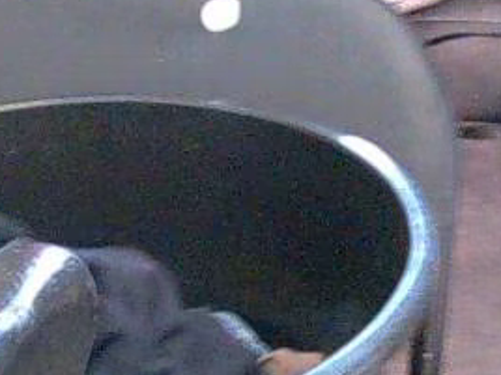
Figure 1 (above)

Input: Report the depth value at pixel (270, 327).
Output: about 44.5 cm
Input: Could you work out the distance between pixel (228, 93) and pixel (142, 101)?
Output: about 6.3 cm
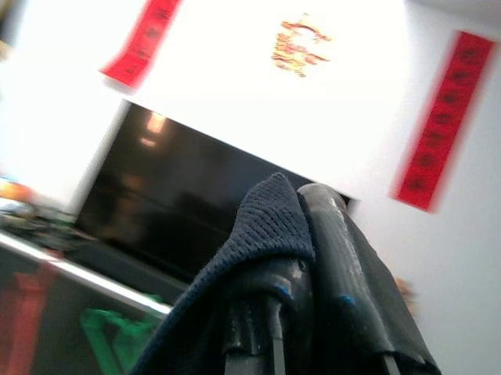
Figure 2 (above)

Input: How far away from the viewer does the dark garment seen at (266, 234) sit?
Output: about 6.3 cm
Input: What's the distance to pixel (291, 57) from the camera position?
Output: about 137.7 cm
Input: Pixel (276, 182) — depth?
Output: about 8.5 cm
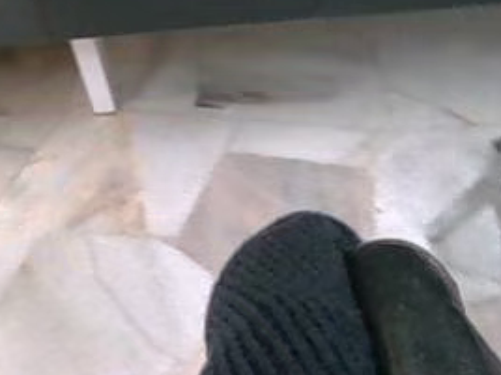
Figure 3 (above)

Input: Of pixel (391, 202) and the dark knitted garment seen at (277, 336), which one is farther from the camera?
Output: pixel (391, 202)
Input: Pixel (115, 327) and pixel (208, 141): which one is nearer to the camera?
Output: pixel (115, 327)
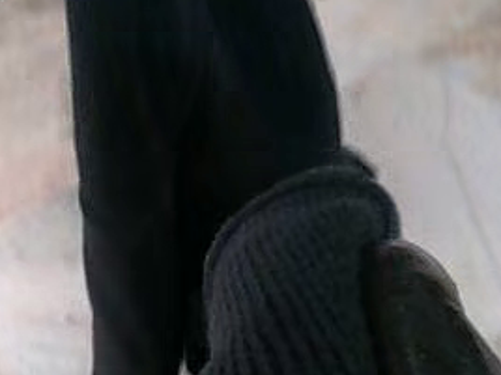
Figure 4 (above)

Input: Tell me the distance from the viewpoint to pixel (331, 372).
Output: about 6.1 cm
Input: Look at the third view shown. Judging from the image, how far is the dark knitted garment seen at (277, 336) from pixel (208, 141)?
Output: about 111.8 cm
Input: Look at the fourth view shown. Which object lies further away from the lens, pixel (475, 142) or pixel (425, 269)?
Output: pixel (475, 142)
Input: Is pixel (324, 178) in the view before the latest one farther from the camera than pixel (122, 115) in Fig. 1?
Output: yep
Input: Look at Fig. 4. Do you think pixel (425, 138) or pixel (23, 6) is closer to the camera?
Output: pixel (425, 138)
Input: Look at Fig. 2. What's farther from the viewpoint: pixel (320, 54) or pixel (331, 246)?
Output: pixel (320, 54)
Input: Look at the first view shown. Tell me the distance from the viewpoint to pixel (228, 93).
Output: about 49.5 cm
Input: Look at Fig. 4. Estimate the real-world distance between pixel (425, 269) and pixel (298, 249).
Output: about 1.3 cm
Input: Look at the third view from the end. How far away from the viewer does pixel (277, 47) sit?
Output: about 138.7 cm
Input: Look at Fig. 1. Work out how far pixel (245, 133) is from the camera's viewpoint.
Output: about 43.9 cm
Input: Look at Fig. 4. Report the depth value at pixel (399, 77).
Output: about 85.8 cm
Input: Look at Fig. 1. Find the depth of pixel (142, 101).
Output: about 45.9 cm
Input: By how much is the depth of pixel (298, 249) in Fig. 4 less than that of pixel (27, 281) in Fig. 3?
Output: 94.9 cm
